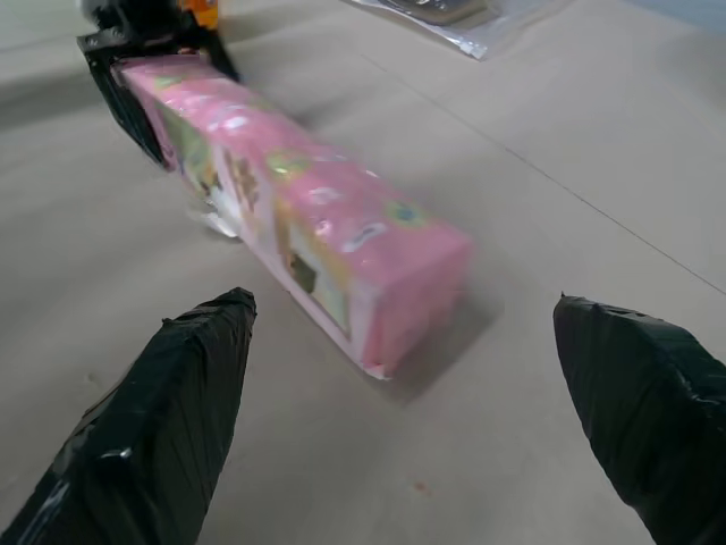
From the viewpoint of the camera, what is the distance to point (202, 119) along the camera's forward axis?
24.5 cm

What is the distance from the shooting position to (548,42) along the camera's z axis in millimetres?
467

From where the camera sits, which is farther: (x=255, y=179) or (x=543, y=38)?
(x=543, y=38)

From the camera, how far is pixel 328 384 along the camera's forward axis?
8.20 inches

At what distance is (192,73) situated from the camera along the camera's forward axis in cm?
28.1

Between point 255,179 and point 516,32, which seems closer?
point 255,179

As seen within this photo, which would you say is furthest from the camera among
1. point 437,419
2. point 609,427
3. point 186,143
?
point 186,143

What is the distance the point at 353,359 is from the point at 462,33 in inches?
15.35

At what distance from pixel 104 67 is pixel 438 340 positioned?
0.880 feet

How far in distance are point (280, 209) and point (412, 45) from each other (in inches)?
12.62

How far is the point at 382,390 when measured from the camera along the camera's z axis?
20.8 centimetres

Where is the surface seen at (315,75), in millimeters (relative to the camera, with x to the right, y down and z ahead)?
(-39, -179, 399)

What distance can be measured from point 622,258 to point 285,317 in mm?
205

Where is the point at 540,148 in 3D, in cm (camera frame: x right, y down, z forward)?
(13.9, -9.8, 34.2)

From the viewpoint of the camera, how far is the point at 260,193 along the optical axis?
0.22 meters

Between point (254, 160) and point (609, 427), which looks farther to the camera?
point (254, 160)

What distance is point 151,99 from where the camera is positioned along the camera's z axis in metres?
0.27

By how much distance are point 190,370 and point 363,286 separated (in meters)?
0.12

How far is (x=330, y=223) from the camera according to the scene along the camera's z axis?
194 mm

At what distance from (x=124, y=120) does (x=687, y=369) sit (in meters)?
0.33

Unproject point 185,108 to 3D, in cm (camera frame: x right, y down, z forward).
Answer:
(-9.9, -9.5, 25.4)

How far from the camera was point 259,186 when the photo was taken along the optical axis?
22.1 centimetres

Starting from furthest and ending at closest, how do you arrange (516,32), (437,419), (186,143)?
(516,32)
(186,143)
(437,419)
